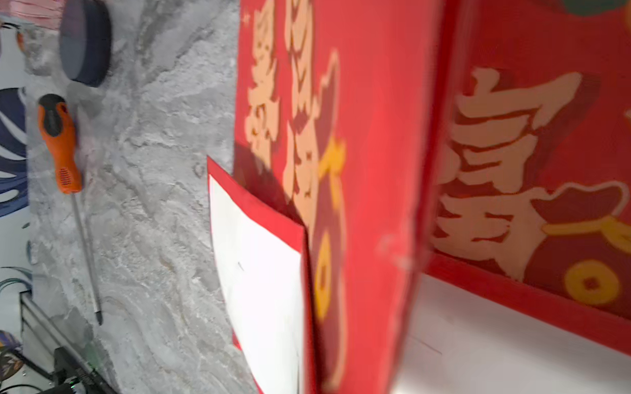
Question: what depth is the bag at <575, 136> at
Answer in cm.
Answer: 12

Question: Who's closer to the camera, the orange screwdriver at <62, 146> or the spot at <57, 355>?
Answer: orange screwdriver at <62, 146>

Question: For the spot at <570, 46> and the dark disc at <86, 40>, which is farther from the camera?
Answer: dark disc at <86, 40>

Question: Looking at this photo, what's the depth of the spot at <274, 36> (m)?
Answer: 0.19

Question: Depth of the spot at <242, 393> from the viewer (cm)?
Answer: 24

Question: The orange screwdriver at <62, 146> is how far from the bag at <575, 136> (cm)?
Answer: 48

